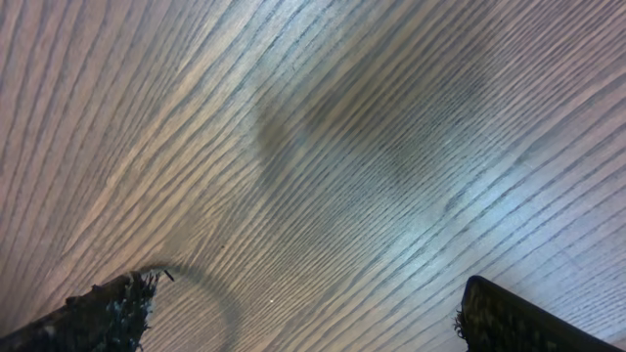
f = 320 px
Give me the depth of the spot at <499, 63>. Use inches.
6.2 in
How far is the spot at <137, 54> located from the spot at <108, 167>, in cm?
7.9 cm
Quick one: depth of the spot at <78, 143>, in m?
0.203 m
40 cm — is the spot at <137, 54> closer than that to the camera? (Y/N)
Y
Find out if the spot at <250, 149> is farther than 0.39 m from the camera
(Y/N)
N
